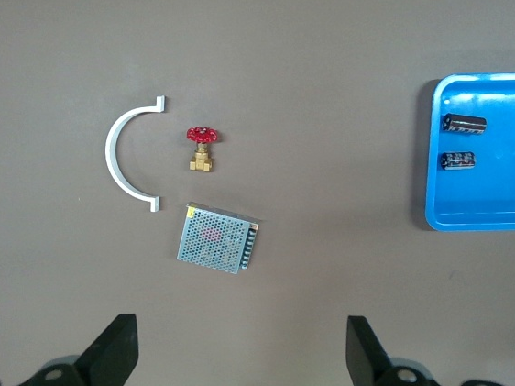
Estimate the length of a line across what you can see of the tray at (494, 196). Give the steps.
True size ≈ 26.2 cm
Opposite edges: (489, 73), (489, 229)
Apparent size = 229 - 73 = 156 px
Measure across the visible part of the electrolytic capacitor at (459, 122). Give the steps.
True size ≈ 6.8 cm
Opposite edges: (443, 121), (485, 126)
Apparent size = √((485 - 443)² + (126 - 121)²) = 42 px
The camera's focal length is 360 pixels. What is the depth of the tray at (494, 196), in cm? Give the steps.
Depth = focal length · true size / apparent size = 360 · 26.2 / 156 = 60.5 cm
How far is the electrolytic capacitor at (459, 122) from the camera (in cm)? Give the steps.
Depth = focal length · true size / apparent size = 360 · 6.8 / 42 = 58.3 cm
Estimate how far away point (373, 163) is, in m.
0.629
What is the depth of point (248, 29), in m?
0.588
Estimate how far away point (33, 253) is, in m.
0.663
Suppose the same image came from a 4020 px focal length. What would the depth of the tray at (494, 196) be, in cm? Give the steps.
Depth = focal length · true size / apparent size = 4020 · 26.2 / 156 = 675.2 cm
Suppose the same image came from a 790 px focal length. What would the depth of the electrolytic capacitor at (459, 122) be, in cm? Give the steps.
Depth = focal length · true size / apparent size = 790 · 6.8 / 42 = 127.9 cm
